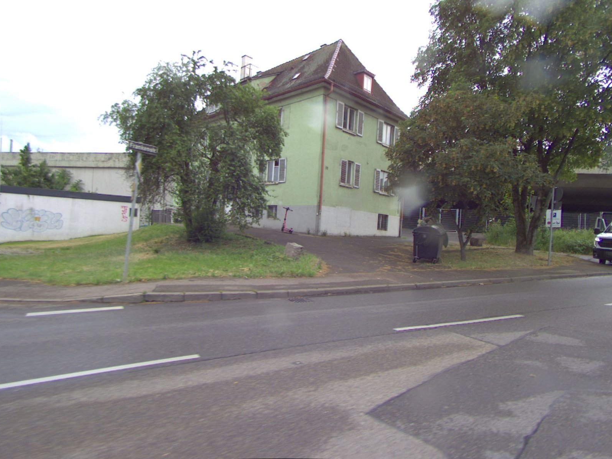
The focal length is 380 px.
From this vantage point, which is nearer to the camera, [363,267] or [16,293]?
[16,293]

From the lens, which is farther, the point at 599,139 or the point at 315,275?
the point at 599,139

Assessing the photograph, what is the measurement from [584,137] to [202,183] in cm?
1748

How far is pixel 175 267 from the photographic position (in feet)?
33.1

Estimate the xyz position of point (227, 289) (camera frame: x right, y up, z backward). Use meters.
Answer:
(-1.71, -1.26, -8.05)

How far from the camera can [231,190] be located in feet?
44.0

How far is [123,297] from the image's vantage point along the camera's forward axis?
24.0 feet

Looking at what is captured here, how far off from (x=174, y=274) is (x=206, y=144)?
5.77 metres

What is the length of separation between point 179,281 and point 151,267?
2.12 m

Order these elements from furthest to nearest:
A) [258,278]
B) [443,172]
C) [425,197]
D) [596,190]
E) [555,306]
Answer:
[596,190], [425,197], [443,172], [258,278], [555,306]

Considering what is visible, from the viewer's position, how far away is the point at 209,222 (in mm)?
15339

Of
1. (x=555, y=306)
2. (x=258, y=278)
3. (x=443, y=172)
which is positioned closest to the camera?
(x=555, y=306)

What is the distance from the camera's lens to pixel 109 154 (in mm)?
45261

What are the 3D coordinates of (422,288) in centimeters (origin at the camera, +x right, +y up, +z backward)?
(306, -150, -1015)

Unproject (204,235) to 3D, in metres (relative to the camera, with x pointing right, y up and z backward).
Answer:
(-4.24, -0.24, -15.40)

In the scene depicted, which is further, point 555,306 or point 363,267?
point 363,267

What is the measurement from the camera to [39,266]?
10.1 m

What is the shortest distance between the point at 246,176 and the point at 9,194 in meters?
18.8

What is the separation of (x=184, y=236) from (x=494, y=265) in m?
12.6

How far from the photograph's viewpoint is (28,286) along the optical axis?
7.92m

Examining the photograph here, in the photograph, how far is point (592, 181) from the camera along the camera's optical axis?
37.3 m

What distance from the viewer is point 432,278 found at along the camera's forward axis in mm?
11222

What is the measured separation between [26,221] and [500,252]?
27441 mm
